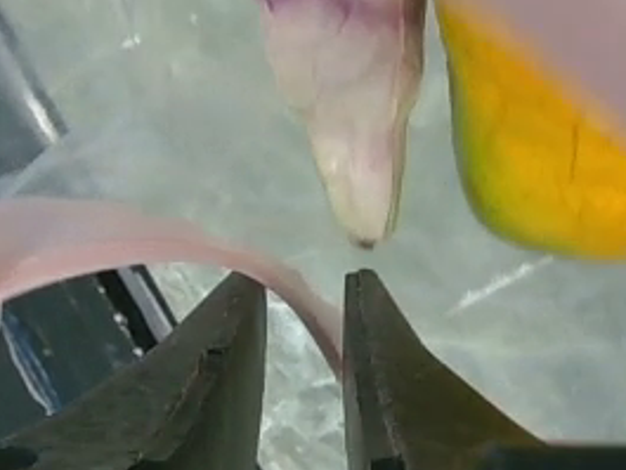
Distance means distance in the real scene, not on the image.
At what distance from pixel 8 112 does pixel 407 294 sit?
0.604 feet

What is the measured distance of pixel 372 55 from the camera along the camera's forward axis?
147 millimetres

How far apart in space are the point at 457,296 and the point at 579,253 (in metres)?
0.127

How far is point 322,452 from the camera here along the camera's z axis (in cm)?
33.0

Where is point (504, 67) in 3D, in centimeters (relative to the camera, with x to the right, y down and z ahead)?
(2.9, -2.5, 13.7)

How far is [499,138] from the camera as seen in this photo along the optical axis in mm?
144

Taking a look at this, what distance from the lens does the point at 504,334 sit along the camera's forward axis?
10.81 inches

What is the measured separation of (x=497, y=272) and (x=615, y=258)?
115 mm

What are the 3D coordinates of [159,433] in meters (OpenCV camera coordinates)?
(-0.013, 0.017, 0.082)

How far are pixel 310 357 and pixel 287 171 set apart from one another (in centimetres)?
6.5

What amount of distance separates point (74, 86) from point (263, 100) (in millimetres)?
89

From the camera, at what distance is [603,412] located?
26.3 centimetres

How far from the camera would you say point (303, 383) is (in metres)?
0.326

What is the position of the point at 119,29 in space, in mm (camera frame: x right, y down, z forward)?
(-69, -73, 328)

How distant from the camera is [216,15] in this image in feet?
0.993

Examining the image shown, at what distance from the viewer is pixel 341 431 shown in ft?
1.057

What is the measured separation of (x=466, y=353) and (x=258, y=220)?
8.4 cm

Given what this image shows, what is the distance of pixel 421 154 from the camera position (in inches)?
10.74
